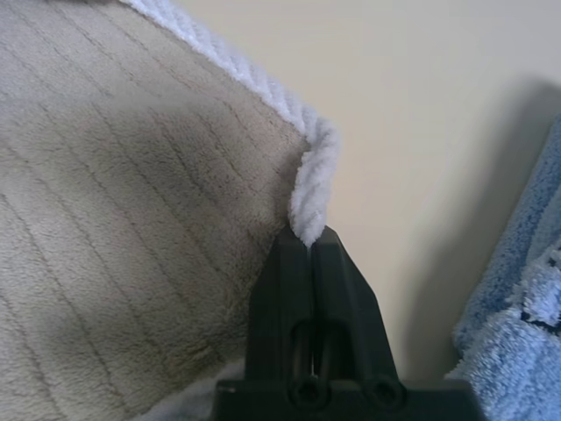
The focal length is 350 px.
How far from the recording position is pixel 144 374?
9.2 cm

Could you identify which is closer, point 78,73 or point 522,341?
point 522,341

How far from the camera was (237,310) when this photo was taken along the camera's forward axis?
0.334 ft

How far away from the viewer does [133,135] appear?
11.6 centimetres

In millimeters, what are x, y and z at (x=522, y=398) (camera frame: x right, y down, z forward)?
(59, 45, 81)

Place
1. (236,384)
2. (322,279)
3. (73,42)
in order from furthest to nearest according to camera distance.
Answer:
1. (73,42)
2. (322,279)
3. (236,384)

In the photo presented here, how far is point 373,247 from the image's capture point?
126 millimetres

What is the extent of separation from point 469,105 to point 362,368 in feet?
0.426

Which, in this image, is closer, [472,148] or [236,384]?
[236,384]

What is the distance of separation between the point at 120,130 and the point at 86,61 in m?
0.035

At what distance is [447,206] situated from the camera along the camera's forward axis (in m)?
0.134

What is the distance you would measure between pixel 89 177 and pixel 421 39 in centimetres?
15.2

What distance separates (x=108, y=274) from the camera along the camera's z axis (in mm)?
100

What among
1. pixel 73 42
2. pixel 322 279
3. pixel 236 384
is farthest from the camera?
pixel 73 42

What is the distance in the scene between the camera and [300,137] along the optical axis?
4.93 inches

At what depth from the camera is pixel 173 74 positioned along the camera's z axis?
0.426 feet

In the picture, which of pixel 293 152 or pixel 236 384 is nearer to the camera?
pixel 236 384

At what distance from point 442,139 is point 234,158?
0.088 metres

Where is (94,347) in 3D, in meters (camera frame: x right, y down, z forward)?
(-0.049, 0.037, 0.093)

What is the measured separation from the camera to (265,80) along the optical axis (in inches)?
5.08

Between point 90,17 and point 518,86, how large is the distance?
18.8 cm

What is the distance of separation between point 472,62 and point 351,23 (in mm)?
58

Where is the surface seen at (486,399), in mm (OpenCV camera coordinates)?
(51, 46, 83)
